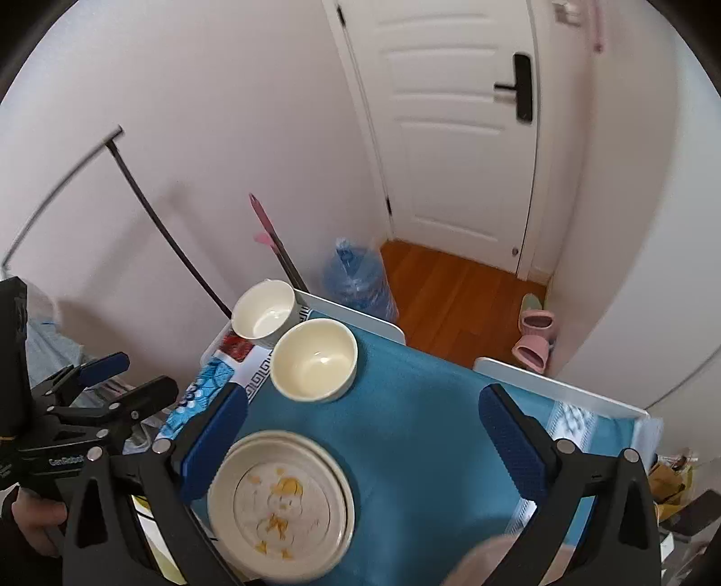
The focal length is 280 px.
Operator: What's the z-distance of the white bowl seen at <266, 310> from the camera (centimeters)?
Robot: 45.9
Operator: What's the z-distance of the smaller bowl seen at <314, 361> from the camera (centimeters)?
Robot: 39.0
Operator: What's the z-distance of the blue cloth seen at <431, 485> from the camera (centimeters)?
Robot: 26.3
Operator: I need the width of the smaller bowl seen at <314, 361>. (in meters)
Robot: 0.115
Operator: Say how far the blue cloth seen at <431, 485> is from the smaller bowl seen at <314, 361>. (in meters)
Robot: 0.233
